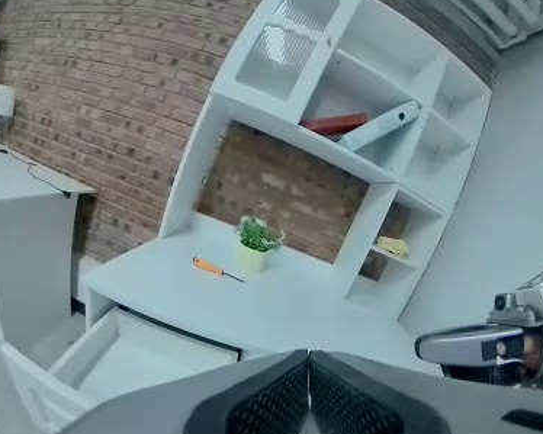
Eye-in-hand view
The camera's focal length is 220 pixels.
**Question:** Range to pixel 151,309?
**Answer:** 39.0 cm

**Question:** Camera-to-pixel 475,179 range?
**Answer:** 93.7 cm

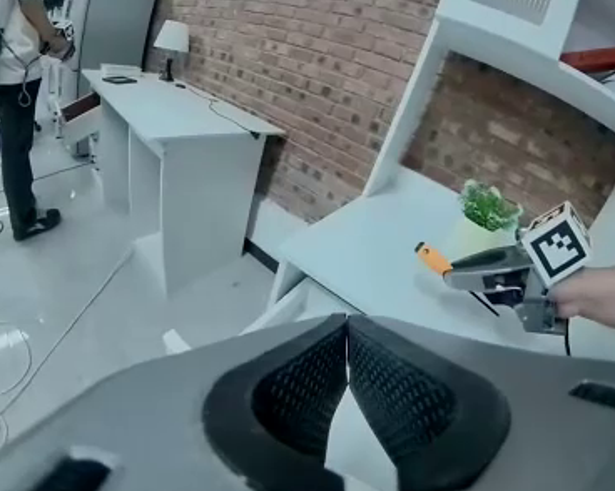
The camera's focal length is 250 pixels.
**Question:** Range to pixel 423,319?
**Answer:** 37.8 cm

**Question:** Camera-to-pixel 109,248 range?
**Answer:** 118.3 cm

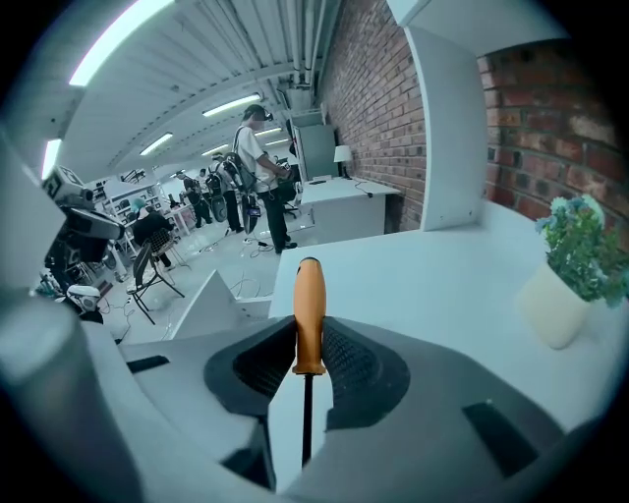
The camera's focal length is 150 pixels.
**Question:** Range to pixel 342,248?
**Answer:** 32.3 cm

**Question:** Camera-to-pixel 432,198 range?
**Answer:** 28.1 cm

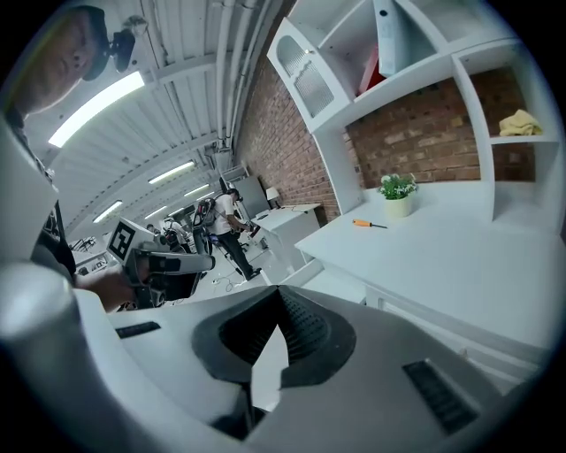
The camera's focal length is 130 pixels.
**Question:** Range to pixel 308,210?
**Answer:** 130.3 cm

**Question:** Camera-to-pixel 394,279 range?
**Answer:** 25.4 cm

